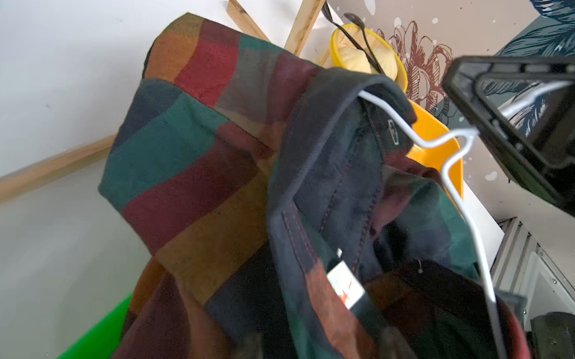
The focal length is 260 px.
Question: which one closer to camera, the spot at pixel (x=32, y=235) or the spot at pixel (x=571, y=286)?
Answer: The spot at pixel (x=32, y=235).

Question: The spot at pixel (x=172, y=73) vs the spot at pixel (x=543, y=282), which is nearer the lens?
Answer: The spot at pixel (x=172, y=73).

Question: What's the distance from my viewpoint to the spot at pixel (x=242, y=61)? Round it.
Answer: 0.20 metres.

Question: Depth to the spot at pixel (x=371, y=198), please. Round it.
Answer: 0.17 metres.

Question: Distance of the spot at pixel (x=359, y=135) from the lens? Round it.
Answer: 0.18 metres.

